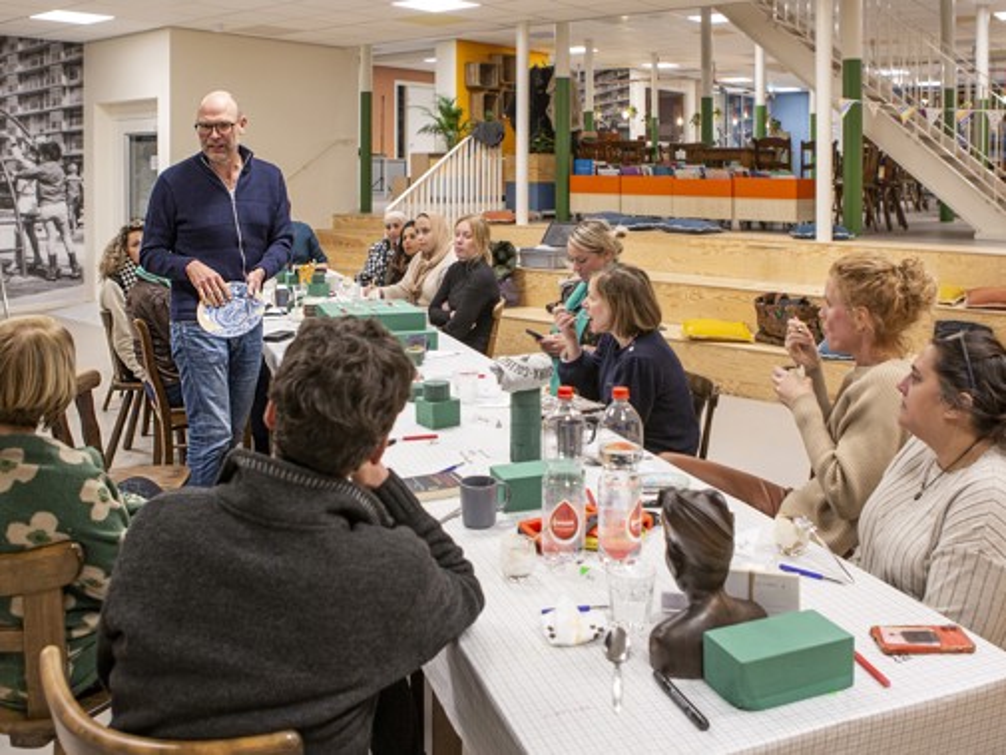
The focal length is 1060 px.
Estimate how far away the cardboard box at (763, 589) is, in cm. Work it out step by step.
Edges: (725, 589), (800, 596)
Real size parallel to the image plane ≈ 12.2 cm
Apparent size = √((800 − 725)² + (596 − 589)²) = 75 px
Depth = focal length × real size / apparent size = 1060 × 12.2 / 75 = 172.4 cm
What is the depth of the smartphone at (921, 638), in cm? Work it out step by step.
Edges: (873, 641), (971, 639)
Real size parallel to the image plane ≈ 16.0 cm
Apparent size = √((971 − 873)² + (641 − 639)²) = 98 px
Depth = focal length × real size / apparent size = 1060 × 16.0 / 98 = 173.1 cm
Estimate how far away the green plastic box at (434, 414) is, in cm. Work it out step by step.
Edges: (414, 414), (460, 414)
Real size parallel to the image plane ≈ 13.9 cm
Apparent size = 460 − 414 = 46 px
Depth = focal length × real size / apparent size = 1060 × 13.9 / 46 = 320.3 cm
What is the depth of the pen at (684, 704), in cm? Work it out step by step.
Edges: (653, 671), (708, 730)
Real size parallel to the image plane ≈ 11.6 cm
Apparent size = √((708 − 653)² + (730 − 671)²) = 81 px
Depth = focal length × real size / apparent size = 1060 × 11.6 / 81 = 151.8 cm
